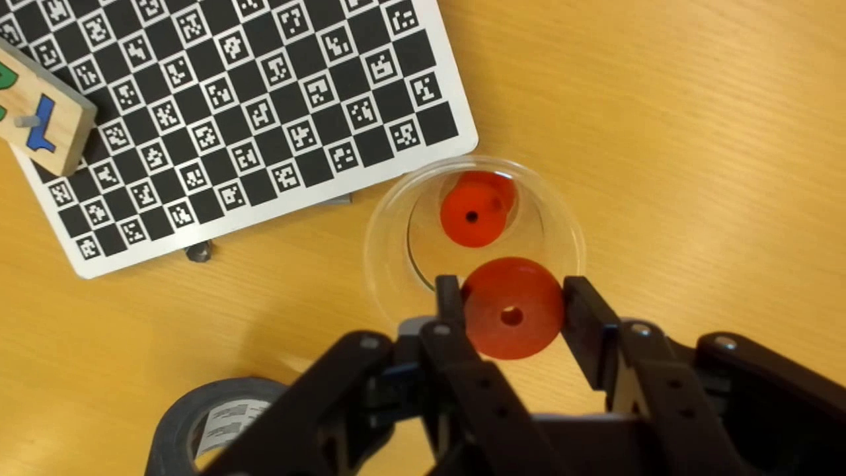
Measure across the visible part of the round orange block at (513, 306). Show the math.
Physical size ≈ 3.6 cm
Edge pixels: (507, 258), (520, 357)
Apparent size = √((520 - 507)² + (357 - 258)²) = 100 px
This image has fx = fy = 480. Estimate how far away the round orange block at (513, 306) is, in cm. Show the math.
Distance from the camera = focal length · physical size / apparent size = 480 · 3.6 / 100 = 17.3 cm
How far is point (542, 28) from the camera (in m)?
0.271
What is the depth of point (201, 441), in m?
0.334
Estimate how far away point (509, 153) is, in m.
0.297
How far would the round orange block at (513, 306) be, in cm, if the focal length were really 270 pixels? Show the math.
Distance from the camera = focal length · physical size / apparent size = 270 · 3.6 / 100 = 9.7 cm
